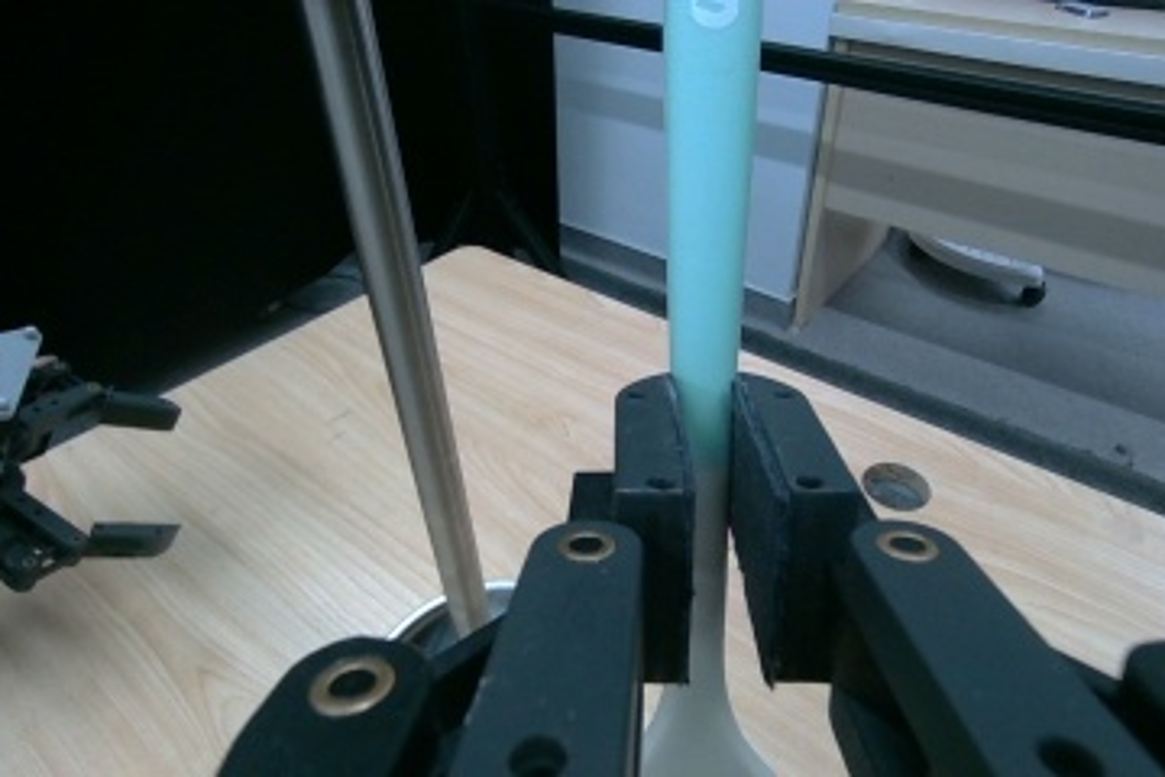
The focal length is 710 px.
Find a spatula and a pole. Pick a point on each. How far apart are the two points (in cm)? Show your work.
Spatula: pixel (710, 244), depth ≈ 8.9 cm
Pole: pixel (396, 305), depth ≈ 23.3 cm
Gap across the image ≈ 9.1 cm
Depth gap = 23.3 - 8.9 = 14.4 cm
Straight-line distance = √(gap across the image² + depth gap²) = √(9.1² + 14.4²) = 17.0 cm
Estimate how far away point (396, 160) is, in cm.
21.1
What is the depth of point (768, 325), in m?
1.751
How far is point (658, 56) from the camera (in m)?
1.604
